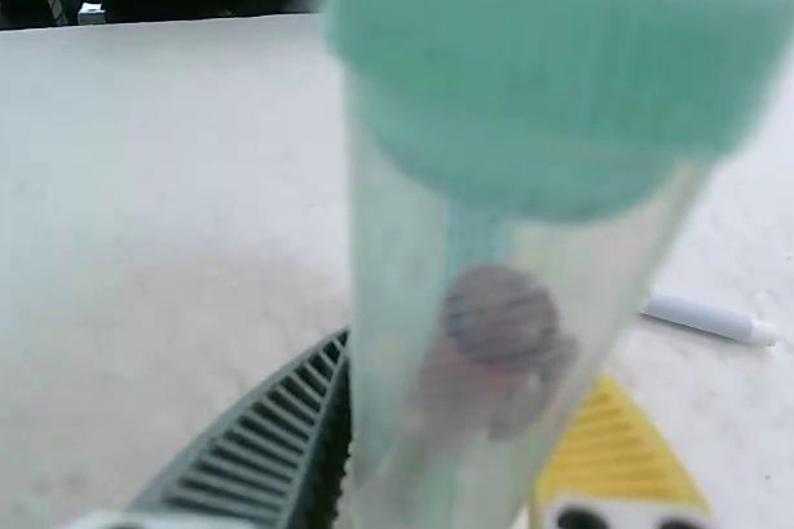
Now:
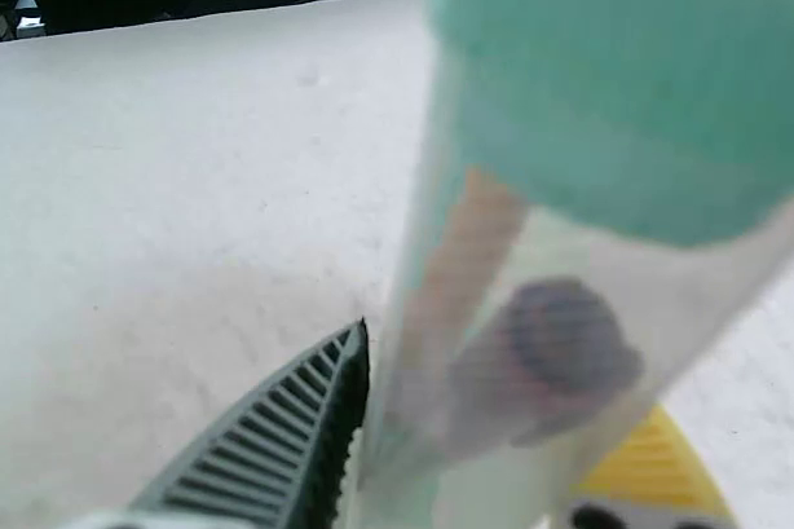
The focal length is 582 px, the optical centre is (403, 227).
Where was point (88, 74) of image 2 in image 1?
[139, 64]
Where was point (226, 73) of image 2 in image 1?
[273, 72]
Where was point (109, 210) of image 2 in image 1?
[151, 198]
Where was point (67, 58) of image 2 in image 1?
[120, 47]
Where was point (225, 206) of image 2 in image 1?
[263, 203]
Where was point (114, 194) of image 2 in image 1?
[157, 183]
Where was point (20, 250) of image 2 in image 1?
[62, 230]
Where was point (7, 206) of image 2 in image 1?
[53, 186]
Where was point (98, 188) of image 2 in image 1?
[142, 176]
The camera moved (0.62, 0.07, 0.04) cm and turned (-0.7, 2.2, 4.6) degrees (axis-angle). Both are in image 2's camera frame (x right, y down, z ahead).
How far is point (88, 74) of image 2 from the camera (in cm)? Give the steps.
In image 1: (139, 64)
Lens distortion: small
Corrected for the turn = (139, 64) rotated by (0.7, -2.2, -4.6) degrees = (98, 76)
Parallax in x = 98 − 88 = 10 px
Pixels from centre = 98 − 403 = -305 px
Depth = (focal length × move right − pixels from centre × move ahead) ÷ parallax = (582 × 0.62 − (-305) × 0.04) ÷ 10 = (360.84 − (-12.2)) ÷ 10 = 373.04 ÷ 10 = 37.3 cm
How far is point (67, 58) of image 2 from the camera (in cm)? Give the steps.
In image 1: (120, 47)
Lens distortion: small
Corrected for the turn = (120, 47) rotated by (0.7, -2.2, -4.6) degrees = (76, 60)
Parallax in x = 76 − 67 = 9 px, too small to triangulate
Estimated depth ≈ 38.7 cm
